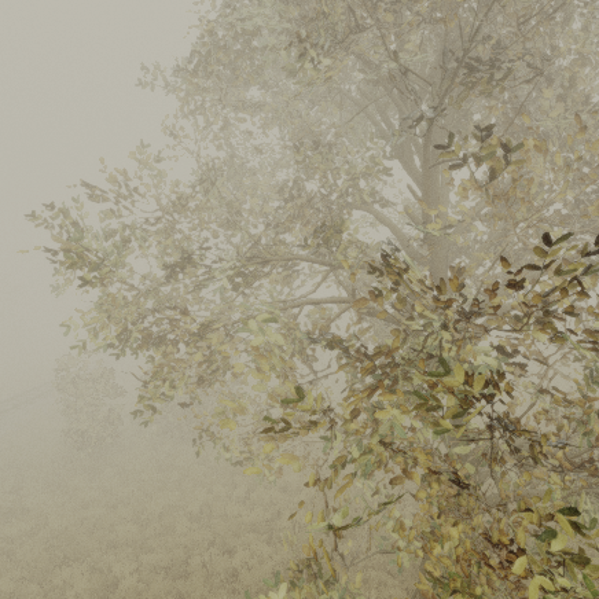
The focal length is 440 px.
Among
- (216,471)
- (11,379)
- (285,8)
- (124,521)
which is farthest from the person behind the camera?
(11,379)

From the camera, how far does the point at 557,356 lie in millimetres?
25397

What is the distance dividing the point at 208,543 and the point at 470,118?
1173cm

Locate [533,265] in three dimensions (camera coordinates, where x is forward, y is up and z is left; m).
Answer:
(2.61, 0.22, -1.45)

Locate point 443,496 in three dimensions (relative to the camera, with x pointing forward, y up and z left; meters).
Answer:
(3.74, -1.59, -1.20)

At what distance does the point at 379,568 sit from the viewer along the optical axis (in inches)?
409

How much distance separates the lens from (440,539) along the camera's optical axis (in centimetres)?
358

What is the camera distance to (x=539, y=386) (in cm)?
499

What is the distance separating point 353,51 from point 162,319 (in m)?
5.30

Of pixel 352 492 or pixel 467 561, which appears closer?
pixel 467 561

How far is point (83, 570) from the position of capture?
1089 centimetres

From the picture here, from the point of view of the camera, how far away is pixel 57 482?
1689 cm

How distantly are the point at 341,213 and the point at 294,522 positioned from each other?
8.07 metres

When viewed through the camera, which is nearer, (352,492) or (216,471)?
(352,492)

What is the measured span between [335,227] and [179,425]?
15.8m

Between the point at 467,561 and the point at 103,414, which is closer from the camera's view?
the point at 467,561

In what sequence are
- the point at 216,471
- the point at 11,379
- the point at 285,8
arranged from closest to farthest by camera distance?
1. the point at 285,8
2. the point at 216,471
3. the point at 11,379

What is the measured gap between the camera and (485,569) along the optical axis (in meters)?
3.77

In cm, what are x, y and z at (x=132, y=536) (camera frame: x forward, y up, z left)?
(1213, -585, 413)

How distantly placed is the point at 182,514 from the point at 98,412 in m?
6.45
